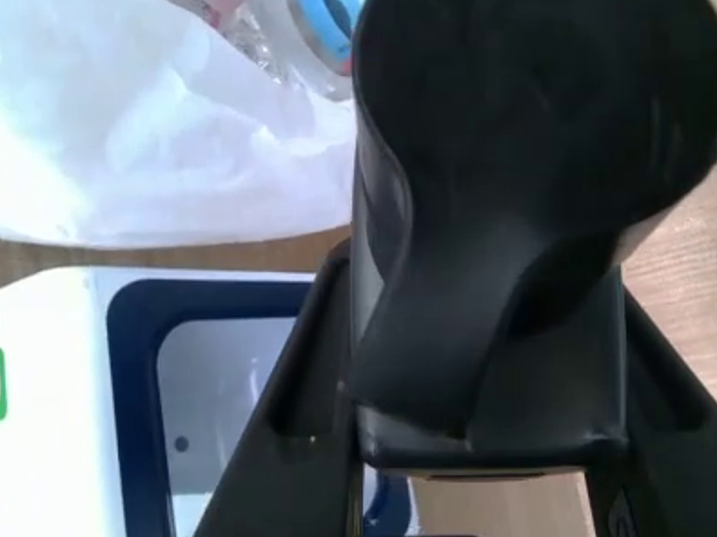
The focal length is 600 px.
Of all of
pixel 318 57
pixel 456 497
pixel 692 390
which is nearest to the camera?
pixel 692 390

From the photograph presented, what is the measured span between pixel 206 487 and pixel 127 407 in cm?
2.8

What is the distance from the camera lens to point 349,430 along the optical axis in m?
0.082

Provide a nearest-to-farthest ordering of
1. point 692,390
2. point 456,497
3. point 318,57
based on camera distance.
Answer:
point 692,390 < point 318,57 < point 456,497

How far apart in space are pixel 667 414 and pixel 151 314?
119 mm

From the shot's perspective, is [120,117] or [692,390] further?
[120,117]

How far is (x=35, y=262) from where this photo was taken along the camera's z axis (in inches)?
7.46

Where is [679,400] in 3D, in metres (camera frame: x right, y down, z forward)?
(0.046, 0.019, 0.081)

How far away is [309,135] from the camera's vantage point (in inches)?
7.85

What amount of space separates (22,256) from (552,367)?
6.76 inches

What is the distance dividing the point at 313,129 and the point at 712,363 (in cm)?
33.6

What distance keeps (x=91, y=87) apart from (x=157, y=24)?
2.4 cm

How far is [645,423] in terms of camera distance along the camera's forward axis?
0.078 meters

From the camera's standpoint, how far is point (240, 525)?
7.1cm

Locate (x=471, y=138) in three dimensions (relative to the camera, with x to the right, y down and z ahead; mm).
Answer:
(10, -12, 52)

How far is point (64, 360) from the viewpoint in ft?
0.464

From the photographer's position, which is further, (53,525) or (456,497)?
(456,497)

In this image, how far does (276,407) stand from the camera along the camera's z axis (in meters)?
0.087

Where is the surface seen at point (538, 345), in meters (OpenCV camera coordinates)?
(0.023, 0.010, 0.073)

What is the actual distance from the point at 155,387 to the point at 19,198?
0.052 metres

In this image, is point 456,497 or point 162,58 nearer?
point 162,58

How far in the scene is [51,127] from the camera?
0.129 m

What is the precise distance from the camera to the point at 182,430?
15.0 centimetres
